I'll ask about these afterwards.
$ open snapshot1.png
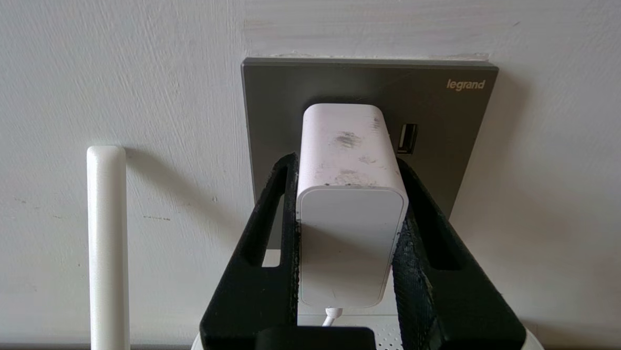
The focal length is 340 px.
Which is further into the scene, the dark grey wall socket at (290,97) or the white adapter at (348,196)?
The dark grey wall socket
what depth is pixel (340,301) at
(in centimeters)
11.9 centimeters
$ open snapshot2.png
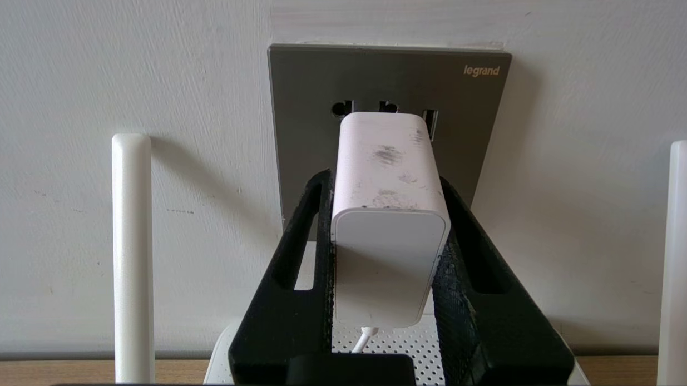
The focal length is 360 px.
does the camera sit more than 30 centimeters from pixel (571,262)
No
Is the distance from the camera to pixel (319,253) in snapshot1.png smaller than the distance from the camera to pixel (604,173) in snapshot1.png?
Yes
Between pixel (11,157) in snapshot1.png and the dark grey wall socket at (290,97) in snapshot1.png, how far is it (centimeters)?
12.6 centimeters
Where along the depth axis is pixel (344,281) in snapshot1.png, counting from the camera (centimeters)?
11.3 centimeters
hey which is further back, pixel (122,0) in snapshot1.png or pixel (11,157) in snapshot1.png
Pixel (11,157) in snapshot1.png
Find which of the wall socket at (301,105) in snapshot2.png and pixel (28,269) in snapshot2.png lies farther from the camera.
Pixel (28,269) in snapshot2.png
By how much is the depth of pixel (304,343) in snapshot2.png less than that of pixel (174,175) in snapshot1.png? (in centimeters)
8.2 centimeters
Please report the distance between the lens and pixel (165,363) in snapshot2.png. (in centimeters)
22.6 centimeters
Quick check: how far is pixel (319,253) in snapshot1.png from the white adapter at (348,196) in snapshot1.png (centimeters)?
2.4 centimeters
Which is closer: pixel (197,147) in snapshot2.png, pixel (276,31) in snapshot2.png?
Pixel (276,31) in snapshot2.png
